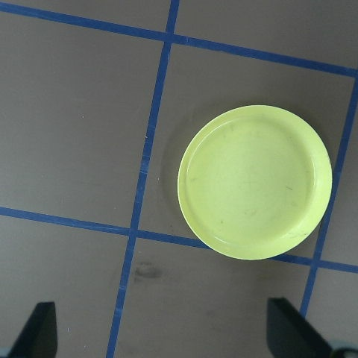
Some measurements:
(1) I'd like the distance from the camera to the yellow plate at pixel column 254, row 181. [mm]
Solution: approximately 417 mm
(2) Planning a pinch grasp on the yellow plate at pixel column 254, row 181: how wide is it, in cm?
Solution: approximately 18.3 cm
